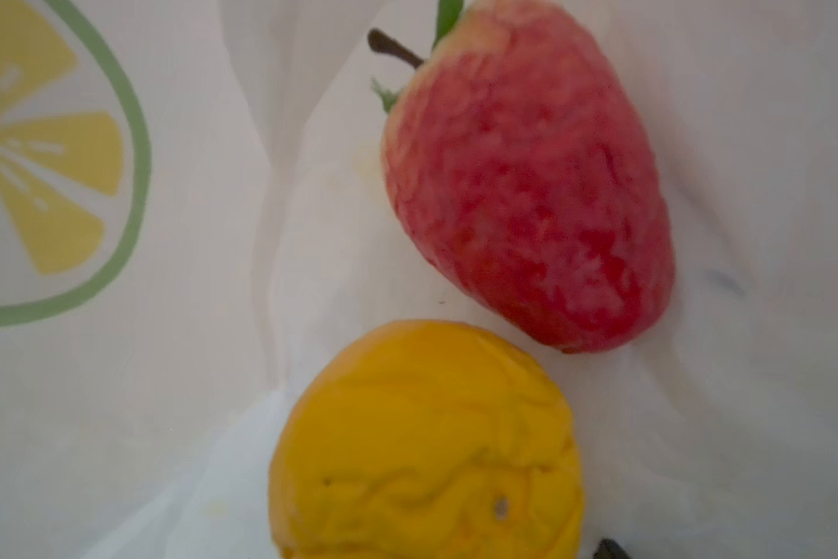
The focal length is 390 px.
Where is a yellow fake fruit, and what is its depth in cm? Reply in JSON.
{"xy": [430, 543], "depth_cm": 6.4}
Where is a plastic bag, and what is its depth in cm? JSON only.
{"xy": [795, 441], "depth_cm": 8.0}
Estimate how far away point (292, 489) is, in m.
0.07
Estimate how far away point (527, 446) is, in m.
0.07
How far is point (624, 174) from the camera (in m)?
0.07
